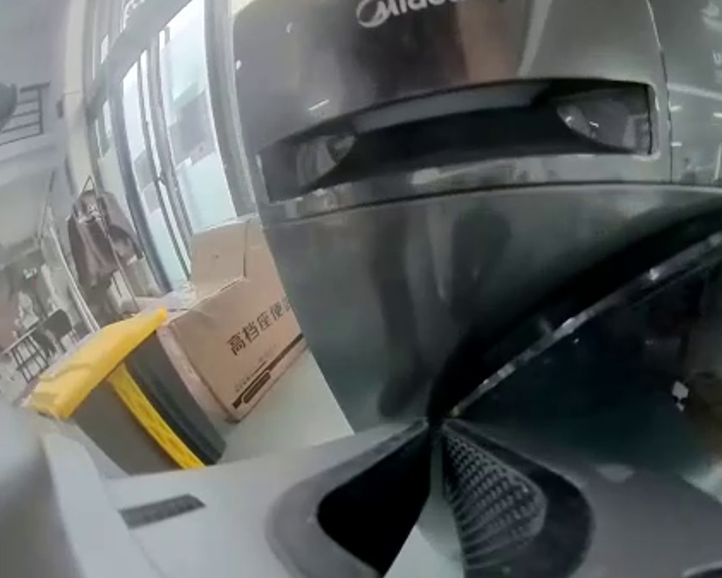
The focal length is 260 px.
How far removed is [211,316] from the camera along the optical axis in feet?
3.296

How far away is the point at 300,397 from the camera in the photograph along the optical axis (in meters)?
1.131

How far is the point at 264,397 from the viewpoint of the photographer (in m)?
1.185

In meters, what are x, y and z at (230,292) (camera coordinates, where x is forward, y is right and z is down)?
(1.080, -0.538, 0.012)

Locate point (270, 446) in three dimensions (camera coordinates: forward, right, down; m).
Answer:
(0.911, -0.368, 0.578)

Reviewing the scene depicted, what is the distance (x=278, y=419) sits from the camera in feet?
3.392

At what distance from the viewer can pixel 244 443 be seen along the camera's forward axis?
3.098 feet

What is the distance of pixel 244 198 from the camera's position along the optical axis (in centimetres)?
167.7

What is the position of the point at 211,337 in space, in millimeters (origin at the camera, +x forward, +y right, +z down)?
(1004, -588, 179)

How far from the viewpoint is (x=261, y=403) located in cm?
114.5

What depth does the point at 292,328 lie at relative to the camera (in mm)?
1376

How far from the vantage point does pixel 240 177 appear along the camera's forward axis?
5.328ft

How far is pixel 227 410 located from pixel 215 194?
58.01 inches
